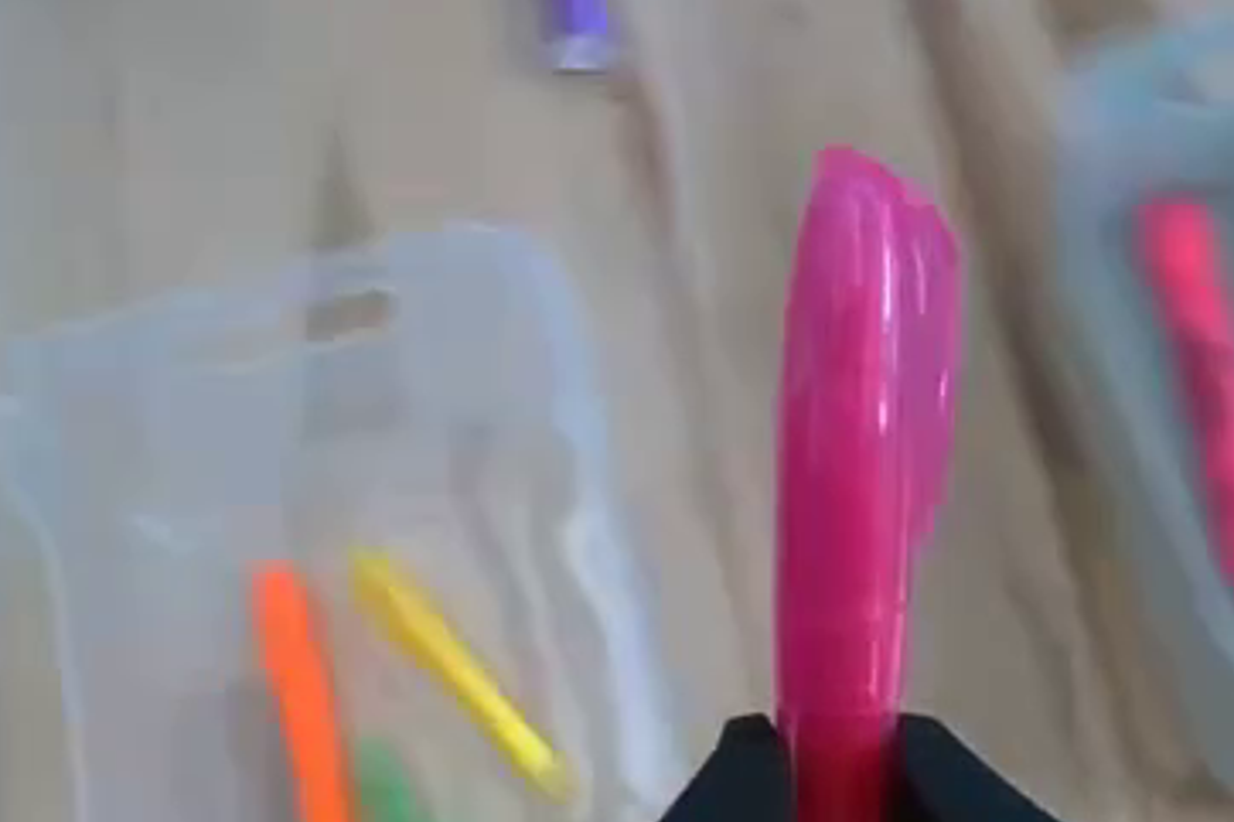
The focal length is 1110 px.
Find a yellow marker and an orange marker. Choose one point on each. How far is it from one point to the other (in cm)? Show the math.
Yellow marker: at (410, 619), depth: about 31.0 cm
Orange marker: at (288, 625), depth: about 30.5 cm
Gap across the image: about 3.3 cm
Depth gap = 31.0 - 30.5 = 0.5 cm
Total distance = sqrt(gap across the image^2 + depth gap^2) = sqrt(3.3^2 + 0.5^2) = 3.3 cm
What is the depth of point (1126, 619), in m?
0.312
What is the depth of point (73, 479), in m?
0.331
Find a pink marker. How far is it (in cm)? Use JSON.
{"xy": [1181, 247], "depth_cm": 32.2}
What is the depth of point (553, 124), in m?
0.360
